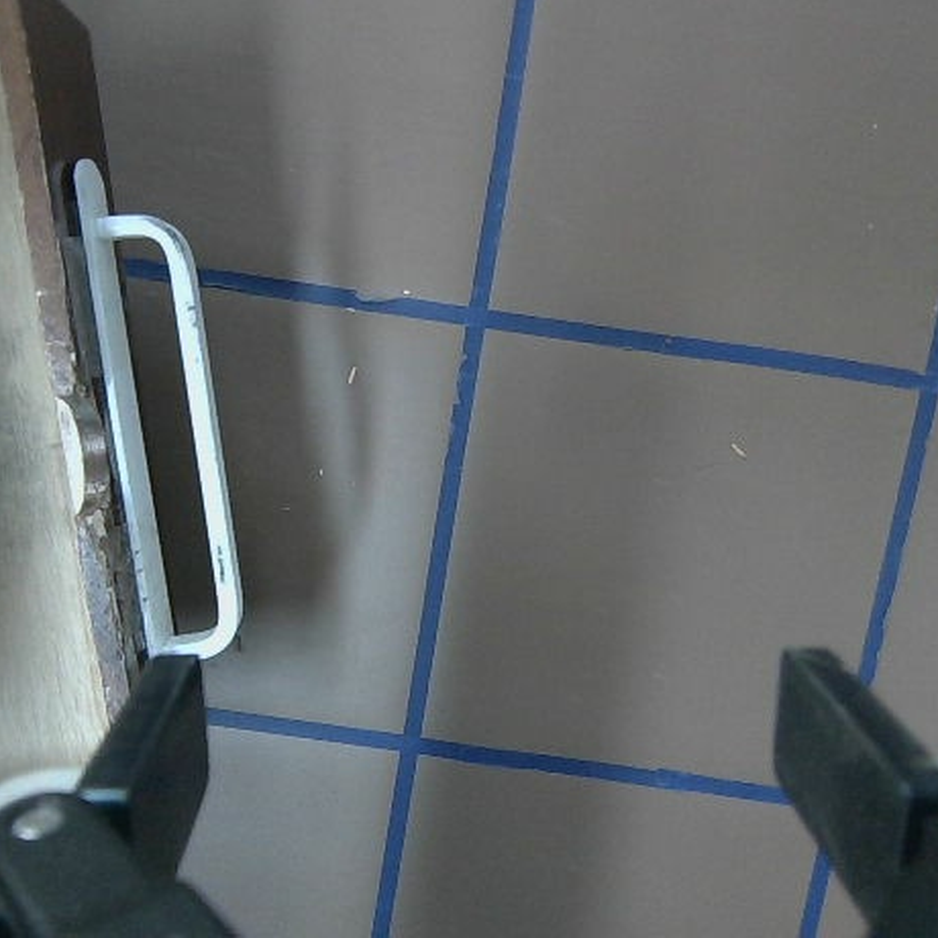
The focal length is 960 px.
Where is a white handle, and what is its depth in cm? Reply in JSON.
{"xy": [102, 229], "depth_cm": 33.5}
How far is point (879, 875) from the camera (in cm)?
11.1
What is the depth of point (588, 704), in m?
0.519
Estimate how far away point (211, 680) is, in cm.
52.0
